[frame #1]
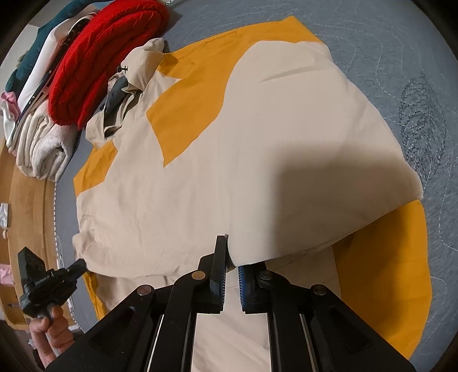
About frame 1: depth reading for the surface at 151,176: 206 mm
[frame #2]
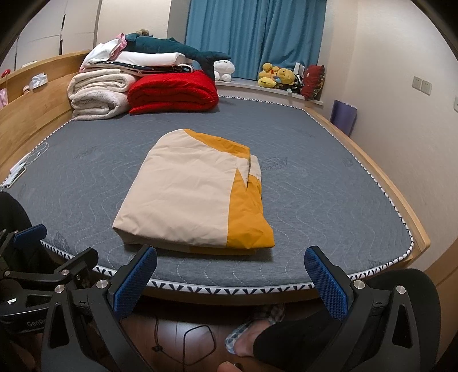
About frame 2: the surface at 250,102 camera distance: 1316 mm
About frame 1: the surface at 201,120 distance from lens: 175 mm
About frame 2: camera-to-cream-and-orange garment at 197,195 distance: 333 mm
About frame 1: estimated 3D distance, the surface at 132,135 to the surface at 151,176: 87 mm
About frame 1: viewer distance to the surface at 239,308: 131 mm
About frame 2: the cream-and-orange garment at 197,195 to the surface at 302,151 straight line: 564 mm
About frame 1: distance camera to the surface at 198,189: 163 mm
